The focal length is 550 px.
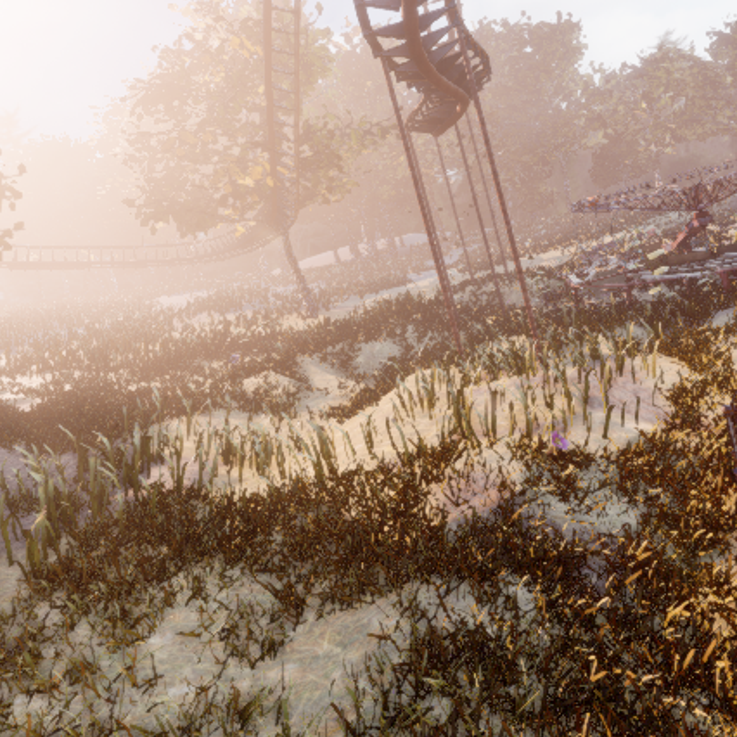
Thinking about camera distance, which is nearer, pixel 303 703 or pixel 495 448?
pixel 303 703

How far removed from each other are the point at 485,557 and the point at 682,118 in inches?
3365

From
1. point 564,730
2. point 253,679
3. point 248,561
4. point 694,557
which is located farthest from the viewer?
point 248,561

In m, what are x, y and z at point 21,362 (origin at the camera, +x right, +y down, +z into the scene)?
(-17.82, -0.42, 28.40)

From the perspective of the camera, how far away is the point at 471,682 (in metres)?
5.70

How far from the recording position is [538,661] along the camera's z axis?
225 inches

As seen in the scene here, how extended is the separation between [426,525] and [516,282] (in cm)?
2437

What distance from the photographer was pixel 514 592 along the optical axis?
6.65 m

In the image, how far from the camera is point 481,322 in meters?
26.9

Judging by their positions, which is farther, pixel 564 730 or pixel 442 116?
pixel 442 116

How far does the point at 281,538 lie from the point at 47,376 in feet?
70.7

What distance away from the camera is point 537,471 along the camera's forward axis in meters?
9.22

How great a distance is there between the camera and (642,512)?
8.65m

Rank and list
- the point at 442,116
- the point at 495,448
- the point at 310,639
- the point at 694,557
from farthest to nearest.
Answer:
the point at 442,116
the point at 495,448
the point at 694,557
the point at 310,639

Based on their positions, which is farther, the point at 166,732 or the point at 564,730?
the point at 166,732

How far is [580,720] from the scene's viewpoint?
17.4 feet

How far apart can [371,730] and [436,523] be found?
339 cm

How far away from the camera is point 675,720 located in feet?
16.2

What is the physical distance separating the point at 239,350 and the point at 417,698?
79.9ft

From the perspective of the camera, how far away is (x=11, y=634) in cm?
695

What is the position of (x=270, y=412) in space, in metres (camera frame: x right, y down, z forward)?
(-2.96, 1.26, 16.97)

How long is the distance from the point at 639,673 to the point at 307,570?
4357 mm

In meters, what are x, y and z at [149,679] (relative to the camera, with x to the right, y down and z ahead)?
(-2.26, 3.16, 6.09)
